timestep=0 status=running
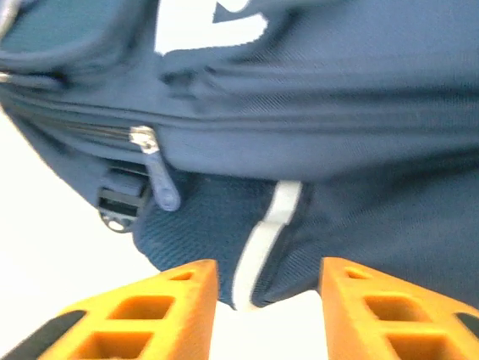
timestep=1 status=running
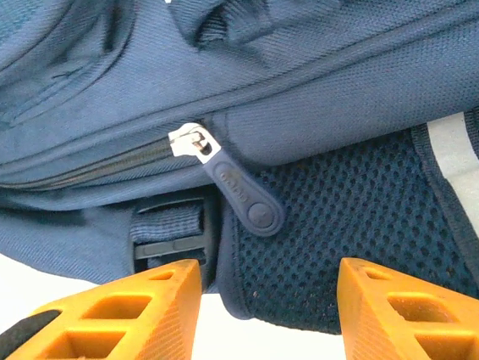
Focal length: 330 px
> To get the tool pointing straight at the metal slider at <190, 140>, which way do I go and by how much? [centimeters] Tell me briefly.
About 2.5 cm left and 3.1 cm up.
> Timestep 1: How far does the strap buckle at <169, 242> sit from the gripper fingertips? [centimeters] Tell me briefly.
4.1 cm from the fingertips.
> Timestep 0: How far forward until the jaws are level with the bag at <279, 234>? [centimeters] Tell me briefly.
3.9 cm along the approach axis.
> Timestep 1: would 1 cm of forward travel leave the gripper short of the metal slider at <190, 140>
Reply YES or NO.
YES
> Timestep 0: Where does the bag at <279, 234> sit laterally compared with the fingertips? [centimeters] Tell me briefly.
About 0.4 cm right.
